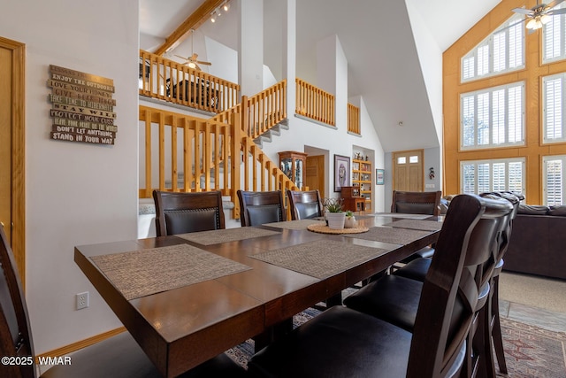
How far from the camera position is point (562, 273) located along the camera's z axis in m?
2.86

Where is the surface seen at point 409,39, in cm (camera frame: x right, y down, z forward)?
(282, -335, 593)

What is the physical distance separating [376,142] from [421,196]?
5.99 meters

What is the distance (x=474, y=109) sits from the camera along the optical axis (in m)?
7.75

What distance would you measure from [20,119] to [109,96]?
0.50 meters

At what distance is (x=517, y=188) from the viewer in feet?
23.4

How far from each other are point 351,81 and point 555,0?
4027 millimetres

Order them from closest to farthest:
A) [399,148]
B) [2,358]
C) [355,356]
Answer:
1. [2,358]
2. [355,356]
3. [399,148]

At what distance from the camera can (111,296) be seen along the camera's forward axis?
0.64 metres

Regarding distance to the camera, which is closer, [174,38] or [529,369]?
[529,369]

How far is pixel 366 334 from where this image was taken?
2.94 feet

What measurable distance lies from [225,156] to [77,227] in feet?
4.51

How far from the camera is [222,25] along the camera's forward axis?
706 centimetres

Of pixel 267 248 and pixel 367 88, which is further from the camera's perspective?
pixel 367 88

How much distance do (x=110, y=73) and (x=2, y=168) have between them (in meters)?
0.88

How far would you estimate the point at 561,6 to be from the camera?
670 cm

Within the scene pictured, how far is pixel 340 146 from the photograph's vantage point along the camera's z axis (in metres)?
6.59

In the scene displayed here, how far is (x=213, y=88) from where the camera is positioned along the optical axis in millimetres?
5738

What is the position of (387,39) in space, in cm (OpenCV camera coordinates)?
(242, -345, 611)

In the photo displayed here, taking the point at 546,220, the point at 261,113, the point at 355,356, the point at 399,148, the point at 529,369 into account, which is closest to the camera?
the point at 355,356

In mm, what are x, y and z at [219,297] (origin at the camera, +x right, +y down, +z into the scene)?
(-141, 240, 589)

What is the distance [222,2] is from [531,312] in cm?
720

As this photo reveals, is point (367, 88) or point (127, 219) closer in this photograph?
point (127, 219)
